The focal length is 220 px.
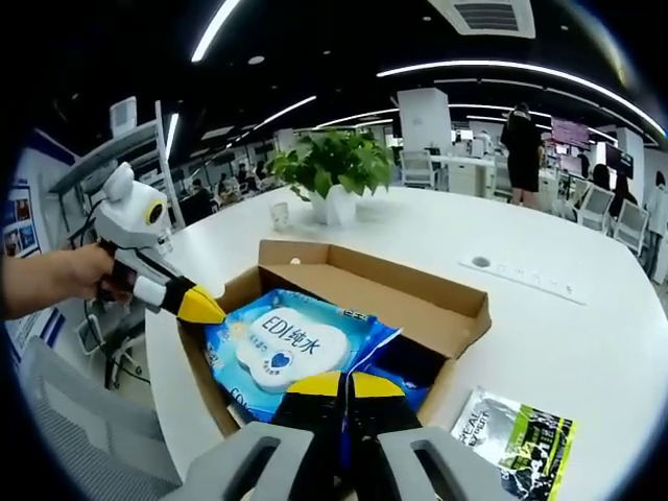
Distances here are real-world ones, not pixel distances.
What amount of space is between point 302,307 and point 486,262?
0.39 meters

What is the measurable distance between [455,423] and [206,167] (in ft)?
22.34

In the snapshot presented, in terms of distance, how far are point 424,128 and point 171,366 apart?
235.14 inches

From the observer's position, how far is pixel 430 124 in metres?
4.30

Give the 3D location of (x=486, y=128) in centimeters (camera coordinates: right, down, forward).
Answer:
(401.2, -389.8, 430.3)

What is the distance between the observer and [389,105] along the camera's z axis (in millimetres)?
4670

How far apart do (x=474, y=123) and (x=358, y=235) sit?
6.63 meters

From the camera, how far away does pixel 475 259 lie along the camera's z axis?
40.8 cm

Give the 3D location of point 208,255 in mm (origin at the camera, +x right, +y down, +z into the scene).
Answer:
(-467, -44, 662)

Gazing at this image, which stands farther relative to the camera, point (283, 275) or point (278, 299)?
point (283, 275)

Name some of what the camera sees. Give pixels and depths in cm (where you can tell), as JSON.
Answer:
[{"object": "box", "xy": [418, 304]}, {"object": "green-and-black packet", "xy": [517, 433]}, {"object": "small cup", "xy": [279, 218], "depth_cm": 71.7}]

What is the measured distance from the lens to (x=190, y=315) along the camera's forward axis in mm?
168

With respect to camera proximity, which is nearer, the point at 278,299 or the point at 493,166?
the point at 278,299

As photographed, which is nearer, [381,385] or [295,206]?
[381,385]

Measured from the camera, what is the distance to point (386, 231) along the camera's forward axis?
1.933ft

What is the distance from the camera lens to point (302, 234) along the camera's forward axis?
0.66m

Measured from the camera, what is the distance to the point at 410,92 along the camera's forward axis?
4.05 metres

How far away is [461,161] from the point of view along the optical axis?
2.45 meters
